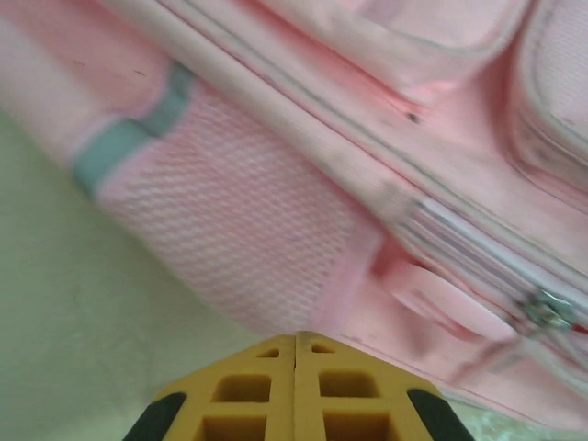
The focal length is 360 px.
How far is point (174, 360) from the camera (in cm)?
13.0
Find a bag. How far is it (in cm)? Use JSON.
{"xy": [454, 280], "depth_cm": 10.2}
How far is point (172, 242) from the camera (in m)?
0.097
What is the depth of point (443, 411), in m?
0.057
